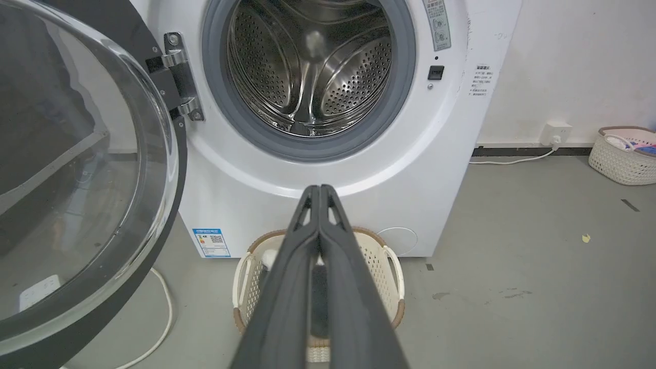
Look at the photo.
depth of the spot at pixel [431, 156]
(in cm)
46.3
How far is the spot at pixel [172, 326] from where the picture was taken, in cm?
54.8
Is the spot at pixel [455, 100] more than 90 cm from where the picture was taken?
No.
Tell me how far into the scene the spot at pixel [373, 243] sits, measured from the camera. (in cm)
55.4
